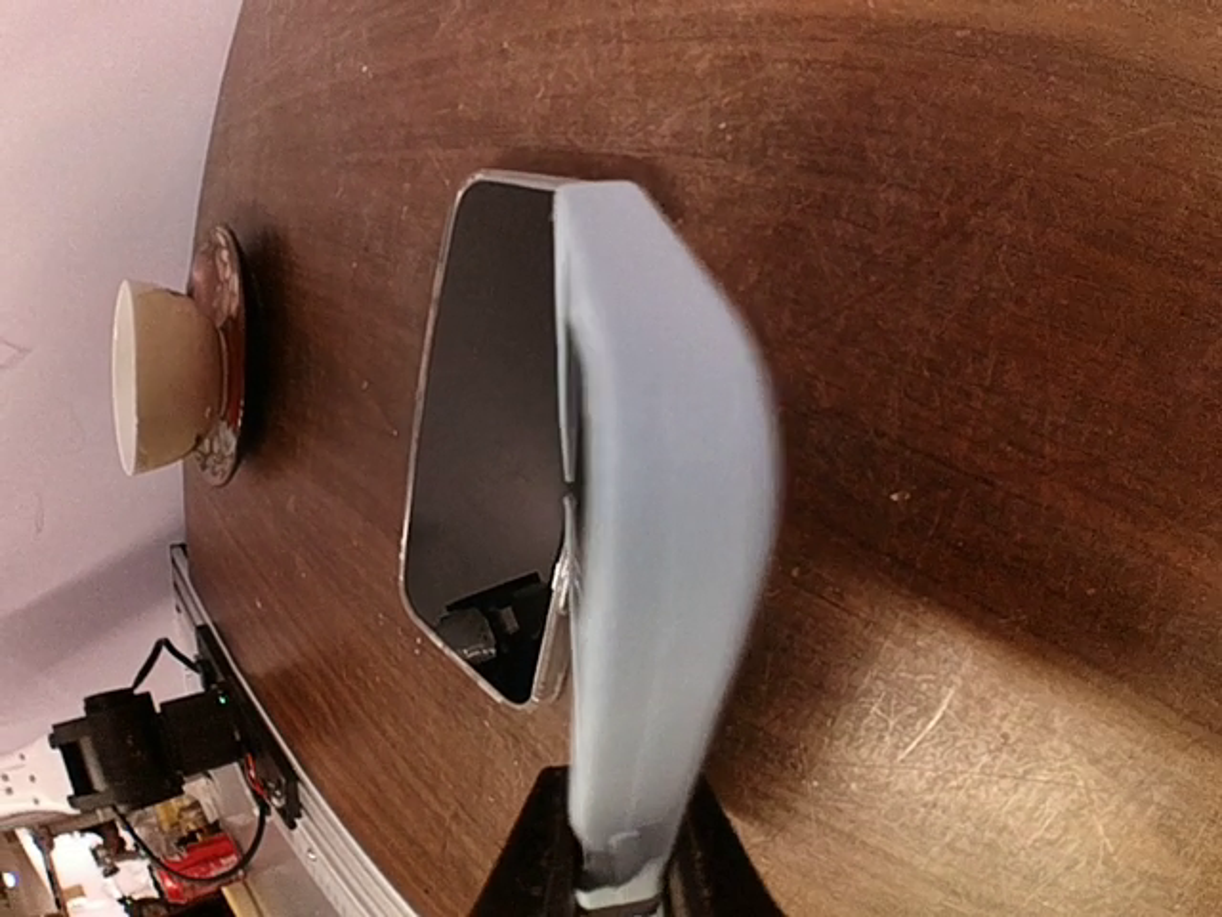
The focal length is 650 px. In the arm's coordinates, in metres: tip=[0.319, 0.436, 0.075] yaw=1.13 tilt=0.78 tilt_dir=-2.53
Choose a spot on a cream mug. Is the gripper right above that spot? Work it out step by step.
Cream mug: pixel (167, 362)
Spot straight below the gripper: (797, 684)
Gap right in the picture ~ -0.314 m
Gap up in the picture ~ 0.098 m
Picture right, in the arm's axes = (cos(yaw), sin(yaw)) = (cos(1.13), sin(1.13)) = (0.427, 0.904)
Picture up, in the arm's axes = (-sin(yaw), cos(yaw)) = (-0.904, 0.427)
Move = gap right * picture right + gap up * picture up = -0.314 * (0.427, 0.904) + 0.098 * (-0.904, 0.427) = (-0.223, -0.242) m
Target = tip + move = (0.319, 0.436) + (-0.223, -0.242) = (0.096, 0.194) m
Length of the move = sqrt((-0.223)**2 + (-0.242)**2) = 0.329 m
Lined up (within 0.02 m)? 0.329 >= 0.02, so no
